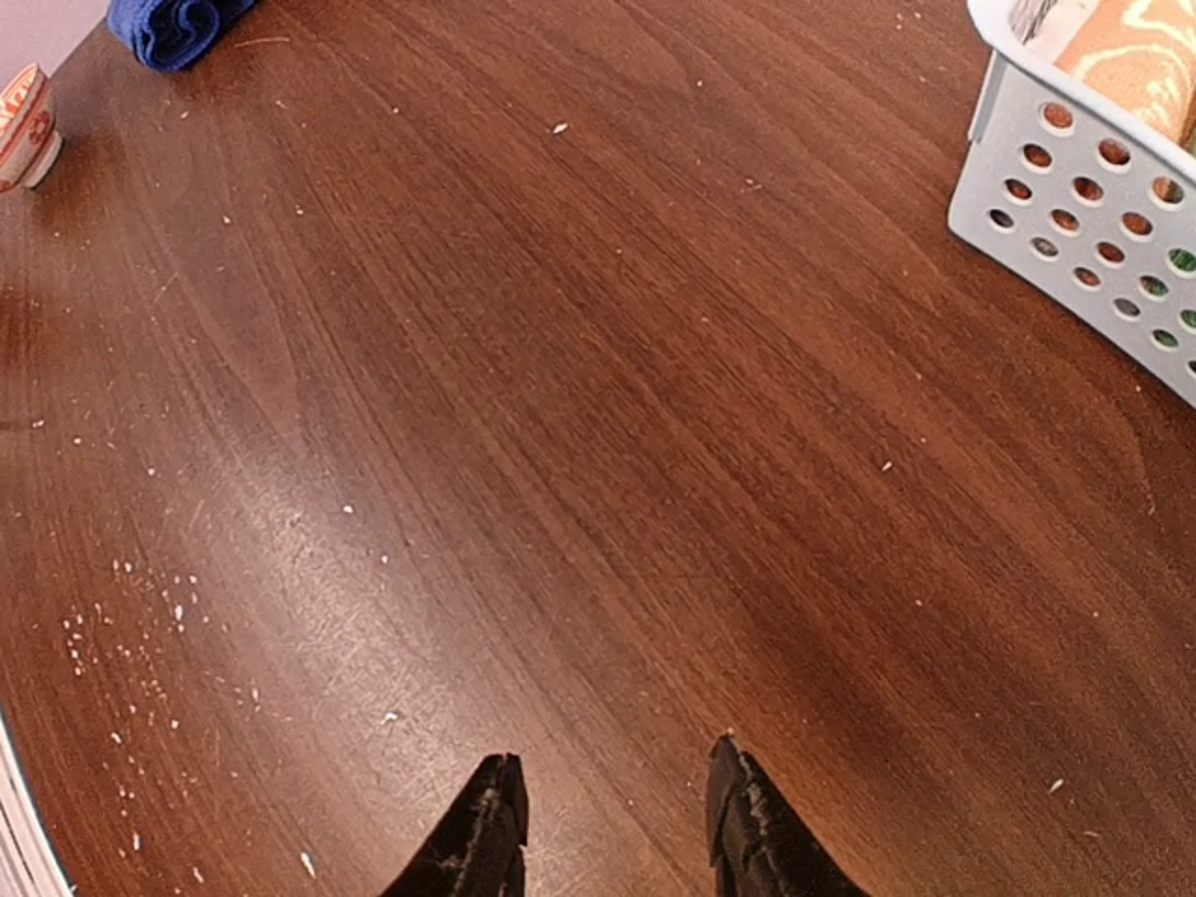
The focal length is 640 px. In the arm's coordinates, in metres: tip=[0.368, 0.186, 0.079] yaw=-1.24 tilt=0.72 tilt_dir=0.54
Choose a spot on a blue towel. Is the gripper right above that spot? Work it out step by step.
Blue towel: pixel (169, 36)
Going straight down, the gripper lands at: (665, 723)
Offset right in the picture ≈ -0.275 m
Offset up in the picture ≈ 0.348 m
Picture right, in the arm's axes = (cos(yaw), sin(yaw)) = (cos(-1.24), sin(-1.24)) = (0.325, -0.946)
Picture up, in the arm's axes = (-sin(yaw), cos(yaw)) = (0.946, 0.325)
Move = offset right × picture right + offset up × picture up = -0.275 × (0.325, -0.946) + 0.348 × (0.946, 0.325) = (0.240, 0.373) m
Goal = tip + move = (0.368, 0.186) + (0.240, 0.373) = (0.608, 0.559) m
Distance to move = √(0.240² + 0.373²) = 0.444 m
Lined up (within 0.02 m)? 0.444 ≥ 0.02, so no
